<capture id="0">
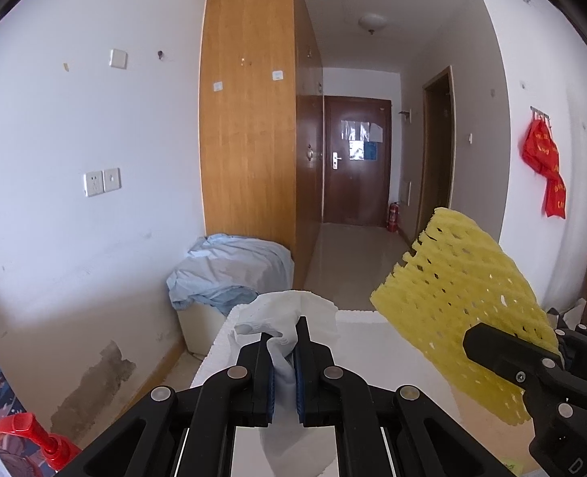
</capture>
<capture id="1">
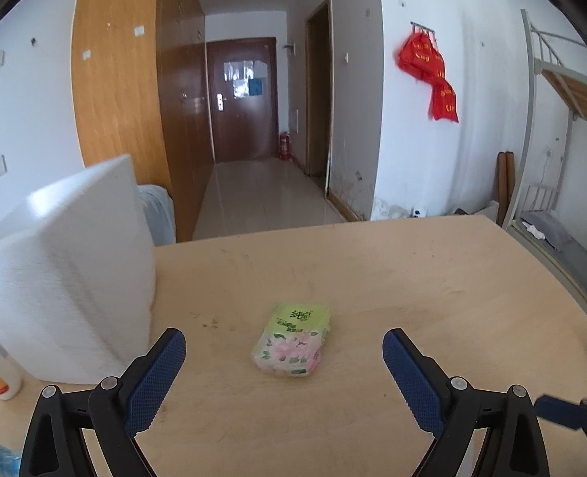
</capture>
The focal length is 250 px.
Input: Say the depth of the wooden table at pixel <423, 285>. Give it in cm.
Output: 27.6
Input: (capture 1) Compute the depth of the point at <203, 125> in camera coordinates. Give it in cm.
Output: 278.7
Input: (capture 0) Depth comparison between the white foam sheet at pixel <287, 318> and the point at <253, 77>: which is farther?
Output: point at <253, 77>
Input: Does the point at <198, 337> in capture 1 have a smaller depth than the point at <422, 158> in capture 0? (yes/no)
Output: Yes
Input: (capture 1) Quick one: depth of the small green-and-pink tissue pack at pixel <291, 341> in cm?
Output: 19.9
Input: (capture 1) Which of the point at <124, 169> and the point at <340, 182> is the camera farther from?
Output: point at <340, 182>
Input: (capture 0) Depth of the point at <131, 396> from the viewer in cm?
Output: 78.4
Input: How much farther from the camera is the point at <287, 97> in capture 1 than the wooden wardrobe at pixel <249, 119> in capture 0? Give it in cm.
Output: 210.3
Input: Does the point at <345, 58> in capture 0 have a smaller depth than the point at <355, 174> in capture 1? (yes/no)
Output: No
